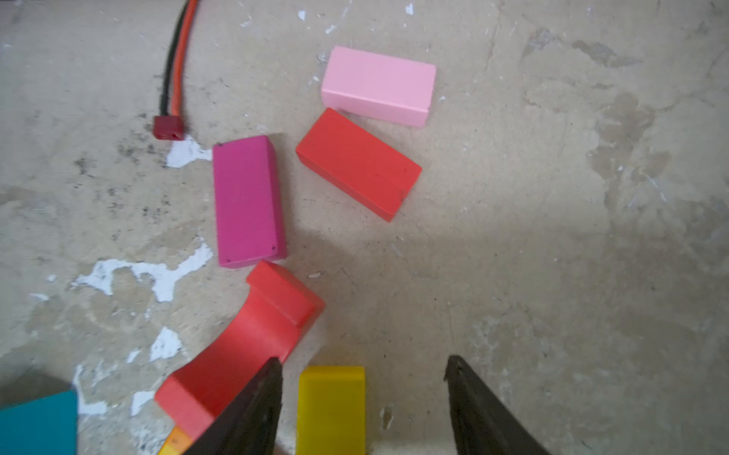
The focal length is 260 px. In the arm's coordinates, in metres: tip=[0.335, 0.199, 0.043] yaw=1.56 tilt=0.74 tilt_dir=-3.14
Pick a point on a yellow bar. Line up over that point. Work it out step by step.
Yellow bar: pixel (330, 409)
Where the gripper would land: (362, 355)
Gap right in the image ≈ -0.013 m
Gap up in the image ≈ -0.017 m
Image right, in the arm's axes = (cos(yaw), sin(yaw)) = (cos(1.56), sin(1.56)) = (0.011, 1.000)
Image up, in the arm's axes = (-sin(yaw), cos(yaw)) = (-1.000, 0.011)
Move = gap right × image right + gap up × image up = -0.013 × (0.011, 1.000) + (-0.017) × (-1.000, 0.011) = (0.017, -0.013) m
New position = tip + move = (0.335, 0.199) + (0.017, -0.013) = (0.352, 0.186) m
Distance to move = √(0.017² + (-0.013)²) = 0.021 m
Lined up before the move (within 0.02 m)? 0.021 ≥ 0.02, so no
